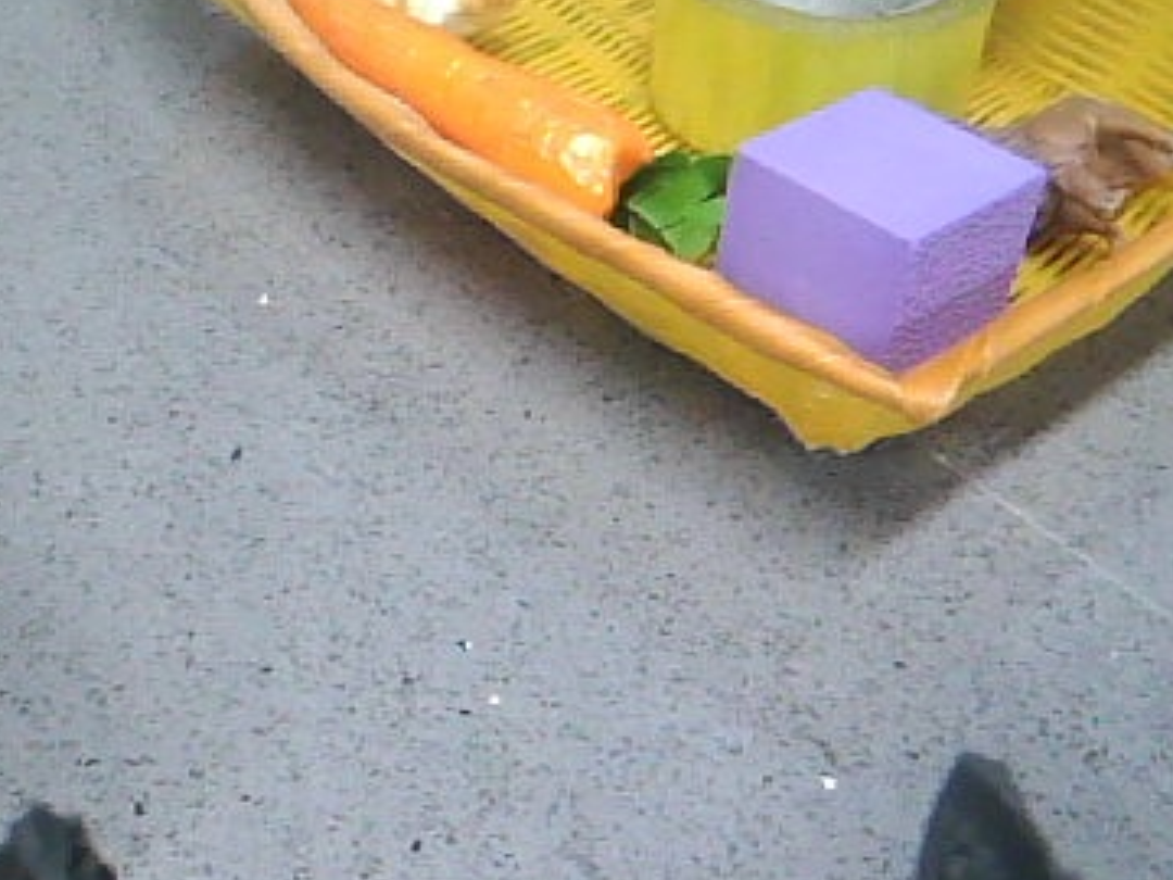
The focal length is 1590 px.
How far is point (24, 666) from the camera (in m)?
0.381
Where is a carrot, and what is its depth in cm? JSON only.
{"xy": [545, 135], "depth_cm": 47.2}
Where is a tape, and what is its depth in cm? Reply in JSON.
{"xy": [780, 40], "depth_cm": 49.4}
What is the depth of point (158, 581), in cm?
40.2
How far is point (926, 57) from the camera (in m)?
0.500
